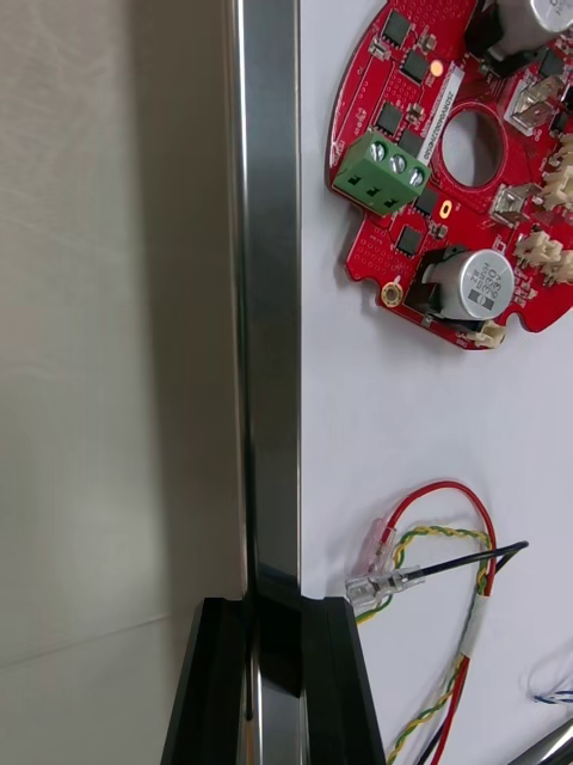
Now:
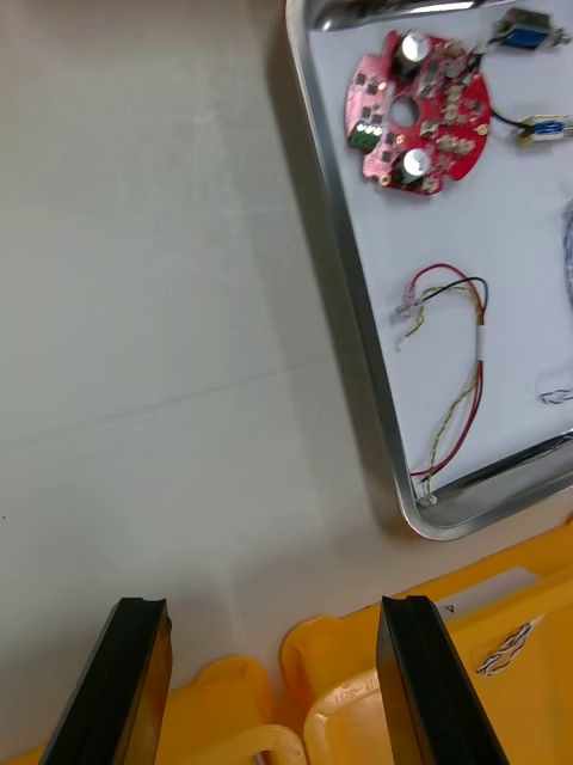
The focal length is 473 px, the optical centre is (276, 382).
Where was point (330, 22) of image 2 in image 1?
out of view
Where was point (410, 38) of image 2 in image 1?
out of view
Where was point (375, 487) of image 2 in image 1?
out of view
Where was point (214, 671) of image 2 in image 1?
out of view
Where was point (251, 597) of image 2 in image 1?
out of view
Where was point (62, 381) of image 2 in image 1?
out of view
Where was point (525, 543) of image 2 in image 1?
out of view
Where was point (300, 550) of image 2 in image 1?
out of view
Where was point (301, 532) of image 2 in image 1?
out of view
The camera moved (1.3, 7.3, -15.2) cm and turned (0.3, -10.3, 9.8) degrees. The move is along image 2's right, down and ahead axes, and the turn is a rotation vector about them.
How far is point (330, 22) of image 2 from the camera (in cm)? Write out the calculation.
Match in image 1: out of view, so can't triangulate
Estimated depth ≈ 26.2 cm
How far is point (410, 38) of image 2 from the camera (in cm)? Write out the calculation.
Match in image 1: out of view, so can't triangulate
Estimated depth ≈ 26.7 cm
